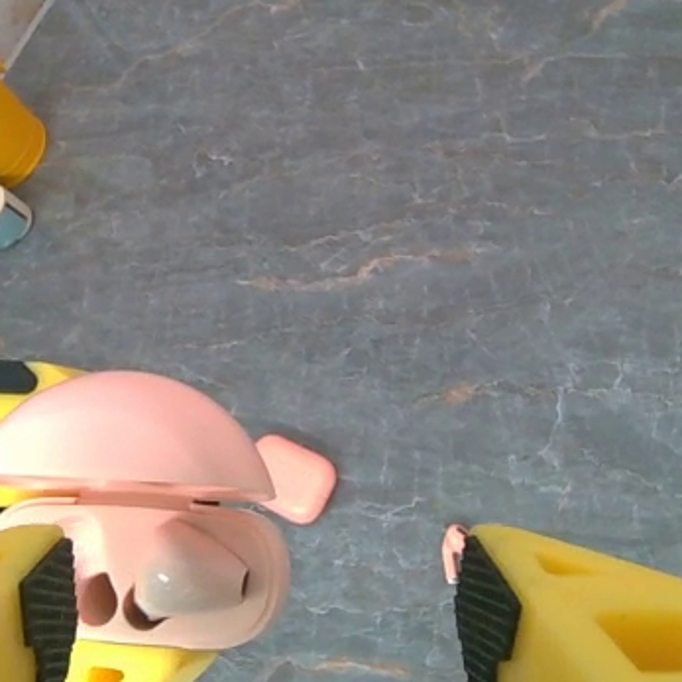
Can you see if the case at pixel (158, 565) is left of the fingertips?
Yes.
